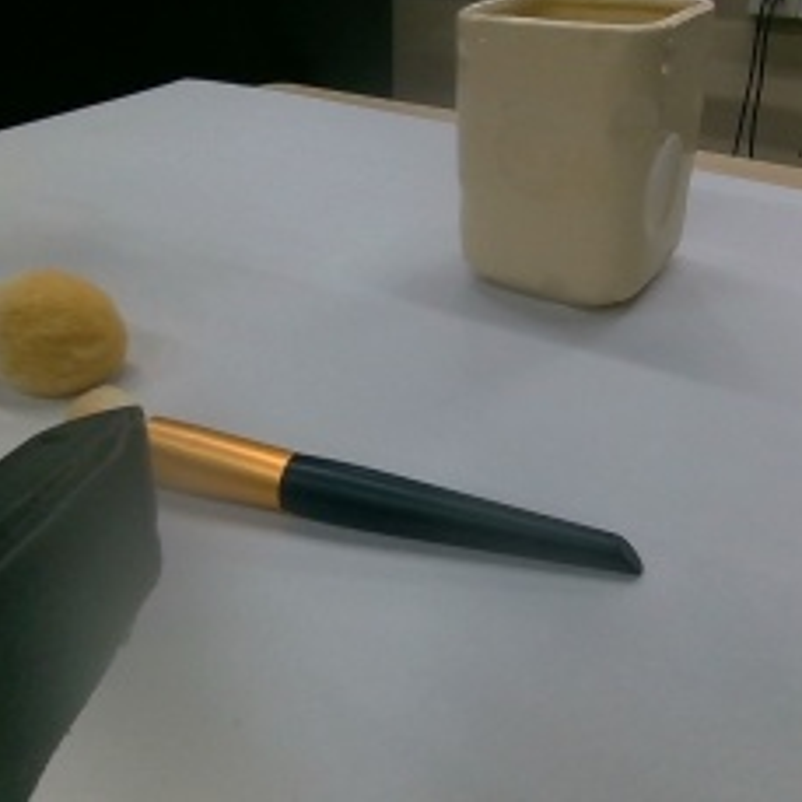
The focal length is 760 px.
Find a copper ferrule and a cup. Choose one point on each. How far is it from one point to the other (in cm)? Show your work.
Copper ferrule: at (215, 464), depth ≈ 21.5 cm
Cup: at (583, 57), depth ≈ 25.4 cm
Offset across the image ≈ 17.2 cm
Depth offset = 25.4 - 21.5 = 3.9 cm
Straight-line distance = √(offset across the image² + depth offset²) = √(17.2² + 3.9²) = 17.6 cm
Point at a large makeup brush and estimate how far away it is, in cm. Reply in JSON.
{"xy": [36, 330], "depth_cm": 25.0}
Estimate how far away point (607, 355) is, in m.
0.283
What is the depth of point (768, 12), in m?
1.325
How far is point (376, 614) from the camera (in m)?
0.188
